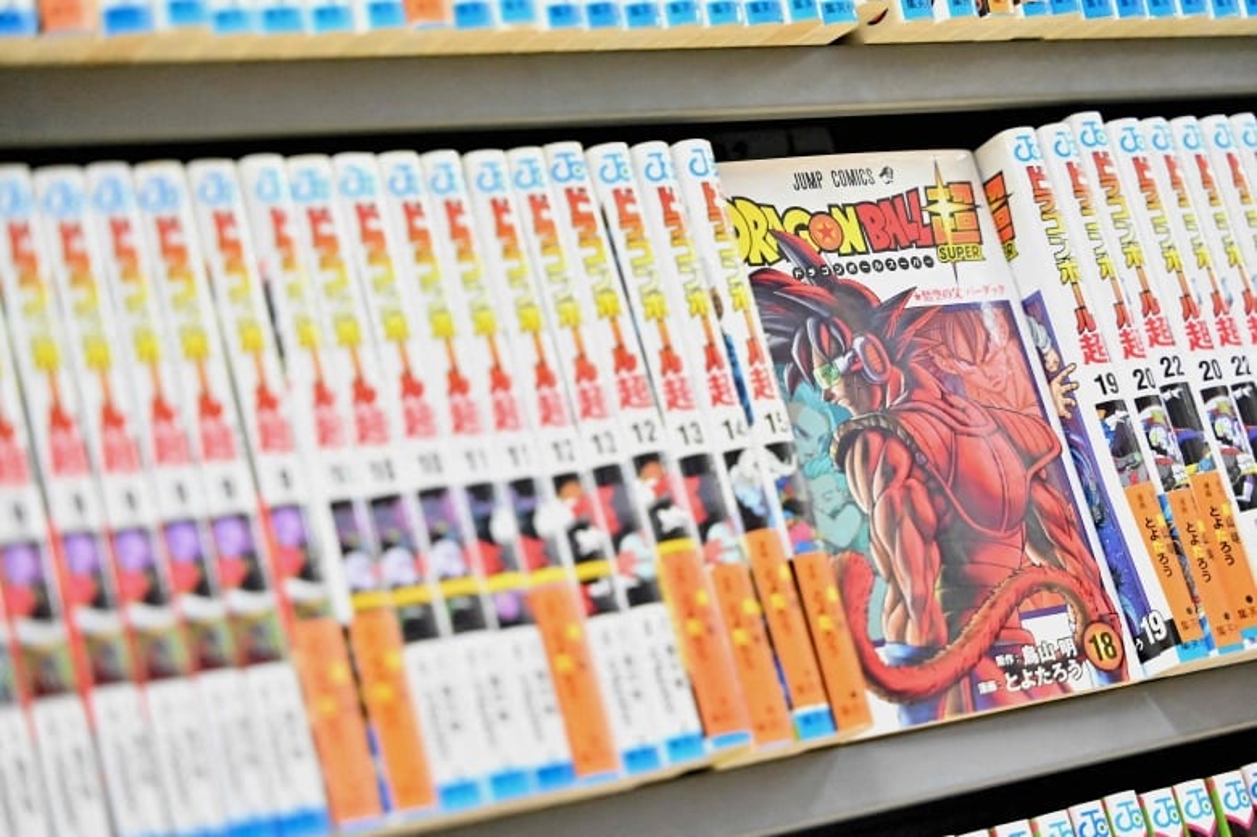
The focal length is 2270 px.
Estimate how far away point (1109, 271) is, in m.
0.703
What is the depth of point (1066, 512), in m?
0.709
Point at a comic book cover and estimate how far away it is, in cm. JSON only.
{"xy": [360, 474], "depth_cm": 58.7}
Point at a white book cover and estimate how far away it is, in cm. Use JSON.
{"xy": [416, 478], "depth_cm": 59.2}
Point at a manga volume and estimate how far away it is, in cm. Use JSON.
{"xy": [619, 442], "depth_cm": 61.6}
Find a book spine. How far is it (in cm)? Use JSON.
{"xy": [323, 484], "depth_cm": 58.3}
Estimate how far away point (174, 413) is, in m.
0.578
